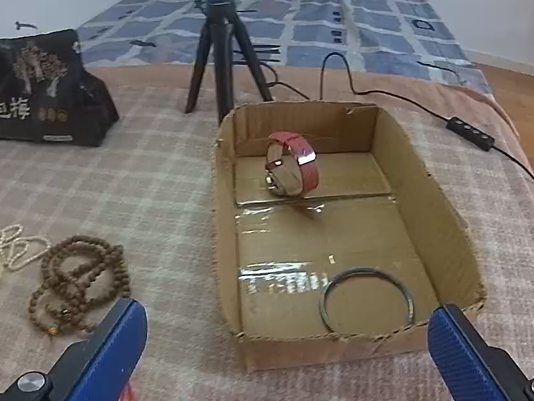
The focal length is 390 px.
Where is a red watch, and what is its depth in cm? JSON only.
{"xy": [294, 159], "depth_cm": 34.3}
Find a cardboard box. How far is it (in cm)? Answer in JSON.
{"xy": [447, 223], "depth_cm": 28.6}
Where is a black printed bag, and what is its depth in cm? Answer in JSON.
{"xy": [39, 95], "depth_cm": 41.6}
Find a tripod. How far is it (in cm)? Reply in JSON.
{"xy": [221, 57], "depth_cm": 39.4}
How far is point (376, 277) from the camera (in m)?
0.302
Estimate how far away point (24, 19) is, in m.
0.708
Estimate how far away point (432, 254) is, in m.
0.304
